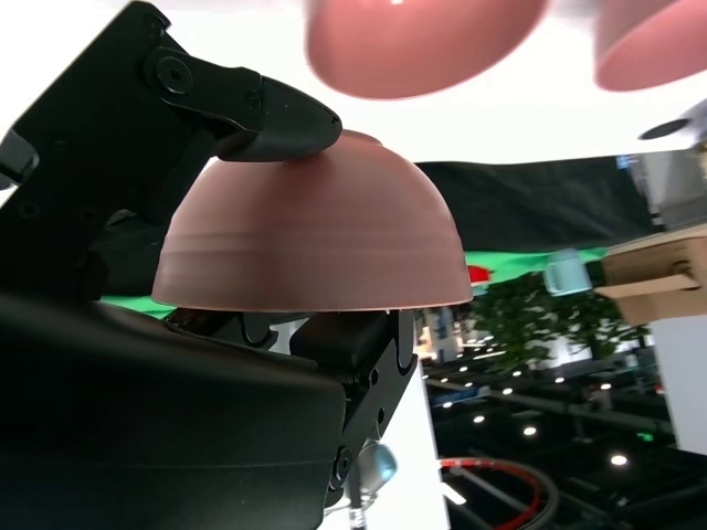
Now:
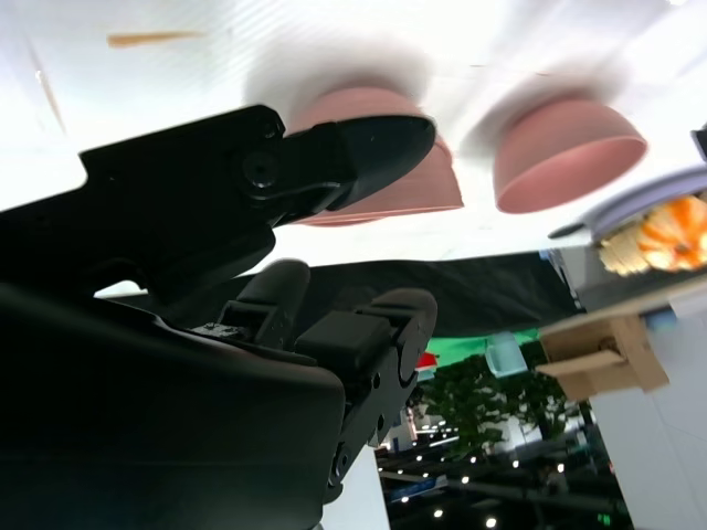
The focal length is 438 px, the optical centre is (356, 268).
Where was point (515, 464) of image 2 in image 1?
[559, 380]
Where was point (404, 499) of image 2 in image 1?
[447, 405]
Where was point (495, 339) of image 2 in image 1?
[557, 256]
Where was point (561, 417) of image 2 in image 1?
[614, 340]
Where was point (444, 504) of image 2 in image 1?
[485, 411]
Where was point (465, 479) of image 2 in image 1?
[508, 391]
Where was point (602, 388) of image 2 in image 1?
[667, 313]
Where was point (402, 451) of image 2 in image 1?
[447, 361]
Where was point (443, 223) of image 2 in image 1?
[512, 115]
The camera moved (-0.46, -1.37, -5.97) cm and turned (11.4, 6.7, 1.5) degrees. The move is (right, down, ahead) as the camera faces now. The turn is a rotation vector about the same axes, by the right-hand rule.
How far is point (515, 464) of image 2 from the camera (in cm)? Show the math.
Match in image 1: (559, 380)
Lens distortion: small
With the camera's turn undone = (559, 380) rotated by (-11.4, -6.7, -1.5) degrees = (516, 466)
Shift in y = 466 - 464 = 2 px, too small to triangulate
Depth by eye ≈ 499.1 cm
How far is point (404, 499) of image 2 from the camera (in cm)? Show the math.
Match in image 1: (447, 405)
Lens distortion: small
With the camera's turn undone = (447, 405) rotated by (-11.4, -6.7, -1.5) degrees = (405, 503)
Shift in y = 503 - 499 = 4 px, too small to triangulate
Depth by eye ≈ 513.5 cm
